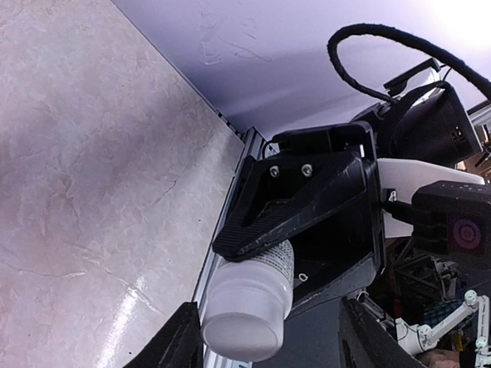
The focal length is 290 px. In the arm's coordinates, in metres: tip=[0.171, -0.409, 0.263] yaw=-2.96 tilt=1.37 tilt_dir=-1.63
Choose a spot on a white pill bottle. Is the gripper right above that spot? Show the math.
White pill bottle: at (249, 301)
Where the gripper would land: (270, 314)
Offset right in the picture: about -0.012 m
Offset up in the picture: about 0.001 m
Picture right, in the arm's axes = (cos(yaw), sin(yaw)) = (cos(-2.96), sin(-2.96)) = (-0.984, -0.181)
Picture up, in the arm's axes = (-sin(yaw), cos(yaw)) = (0.181, -0.984)
Move = offset right * picture right + offset up * picture up = -0.012 * (-0.984, -0.181) + 0.001 * (0.181, -0.984) = (0.012, 0.001) m
New position = tip + move = (0.171, -0.409) + (0.012, 0.001) = (0.183, -0.408) m
Length of the move = sqrt(0.012^2 + 0.001^2) = 0.012 m
Lined up (within 0.02 m)? 0.012 < 0.02, so yes
